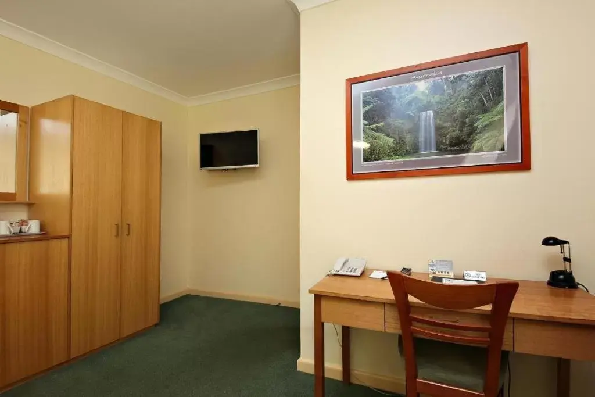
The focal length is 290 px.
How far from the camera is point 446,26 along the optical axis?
181 centimetres

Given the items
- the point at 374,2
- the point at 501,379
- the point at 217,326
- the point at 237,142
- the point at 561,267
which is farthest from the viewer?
the point at 237,142

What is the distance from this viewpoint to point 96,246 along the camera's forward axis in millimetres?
2510

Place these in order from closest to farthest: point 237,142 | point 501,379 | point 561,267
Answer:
1. point 501,379
2. point 561,267
3. point 237,142

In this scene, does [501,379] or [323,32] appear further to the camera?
[323,32]

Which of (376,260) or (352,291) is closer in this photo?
(352,291)

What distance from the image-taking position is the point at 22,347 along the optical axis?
6.68ft

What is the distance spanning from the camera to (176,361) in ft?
7.57

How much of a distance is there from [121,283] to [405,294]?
259cm

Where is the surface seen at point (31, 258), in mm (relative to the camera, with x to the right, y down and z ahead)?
(-1952, 440, 2115)

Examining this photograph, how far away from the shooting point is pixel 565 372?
148 centimetres

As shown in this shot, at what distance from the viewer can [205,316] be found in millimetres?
3275

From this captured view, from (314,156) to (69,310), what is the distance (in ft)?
7.55

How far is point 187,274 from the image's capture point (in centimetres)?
422

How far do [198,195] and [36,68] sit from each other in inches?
84.0

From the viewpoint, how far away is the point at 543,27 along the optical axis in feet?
5.26

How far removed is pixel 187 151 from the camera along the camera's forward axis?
14.0ft

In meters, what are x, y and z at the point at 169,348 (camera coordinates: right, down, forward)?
(-1.12, 1.31, 2.52)

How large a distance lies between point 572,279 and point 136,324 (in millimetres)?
3344

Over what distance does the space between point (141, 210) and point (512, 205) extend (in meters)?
3.07

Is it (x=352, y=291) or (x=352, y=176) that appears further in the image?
(x=352, y=176)

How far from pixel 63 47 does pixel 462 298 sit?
3.84 m

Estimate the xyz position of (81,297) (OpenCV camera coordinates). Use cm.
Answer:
(-179, 82, 238)
